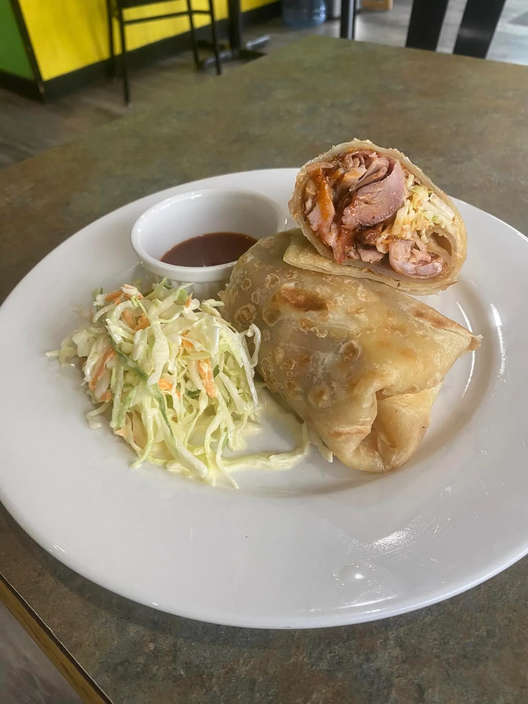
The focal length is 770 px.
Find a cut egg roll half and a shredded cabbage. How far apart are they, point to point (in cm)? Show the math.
Cut egg roll half: pixel (376, 220), depth: about 30.9 cm
Shredded cabbage: pixel (172, 380), depth: about 29.7 cm
Difference across the image: about 10.3 cm
Depth difference = 30.9 - 29.7 = 1.2 cm
Total distance = sqrt(difference across the image^2 + depth difference^2) = sqrt(10.3^2 + 1.2^2) = 10.4 cm
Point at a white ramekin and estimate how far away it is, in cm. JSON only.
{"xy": [198, 223], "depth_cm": 36.2}
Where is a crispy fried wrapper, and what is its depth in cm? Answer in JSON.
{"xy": [346, 353], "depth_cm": 28.4}
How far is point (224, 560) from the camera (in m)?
0.242
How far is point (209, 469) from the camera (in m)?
0.278
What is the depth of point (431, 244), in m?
0.318
